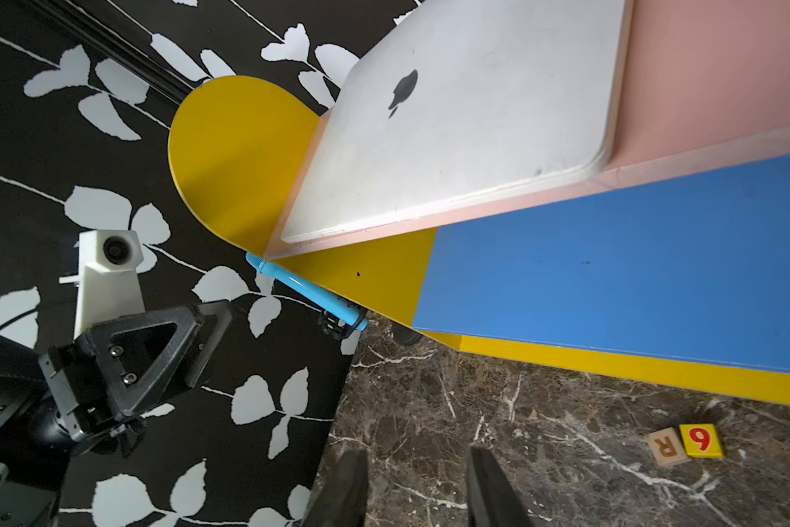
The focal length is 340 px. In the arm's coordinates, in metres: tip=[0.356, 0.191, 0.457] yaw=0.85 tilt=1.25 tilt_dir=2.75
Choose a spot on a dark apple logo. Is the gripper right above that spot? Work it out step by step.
Dark apple logo: pixel (407, 83)
Spot straight below the gripper: (712, 524)
Error right in the picture ≈ -0.022 m
Error up in the picture ≈ 0.247 m
Picture right, in the arm's axes = (cos(yaw), sin(yaw)) = (cos(0.85), sin(0.85)) = (0.660, 0.751)
Picture up, in the arm's axes = (-sin(yaw), cos(yaw)) = (-0.751, 0.660)
Move = error right · picture right + error up · picture up = -0.022 · (0.660, 0.751) + 0.247 · (-0.751, 0.660) = (-0.200, 0.146) m
Target = tip + move = (0.356, 0.191) + (-0.200, 0.146) = (0.156, 0.337) m
Length of the move = √((-0.200)² + 0.146²) = 0.248 m
Lined up (within 0.02 m)? 0.248 ≥ 0.02, so no
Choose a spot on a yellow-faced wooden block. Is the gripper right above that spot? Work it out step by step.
Yellow-faced wooden block: pixel (702, 443)
Spot straight below the gripper: (712, 524)
Error right in the picture ≈ 0.023 m, after correcting for the viewing angle (in raw pixels, the point is left of the landing spot)
Error up in the picture ≈ 0.064 m
Picture right, in the arm's axes = (cos(yaw), sin(yaw)) = (cos(0.85), sin(0.85)) = (0.660, 0.751)
Picture up, in the arm's axes = (-sin(yaw), cos(yaw)) = (-0.751, 0.660)
Move = error right · picture right + error up · picture up = 0.023 · (0.660, 0.751) + 0.064 · (-0.751, 0.660) = (-0.033, 0.060) m
Target = tip + move = (0.356, 0.191) + (-0.033, 0.060) = (0.323, 0.251) m
Length of the move = √((-0.033)² + 0.060²) = 0.068 m
Lined up (within 0.02 m)? 0.068 ≥ 0.02, so no
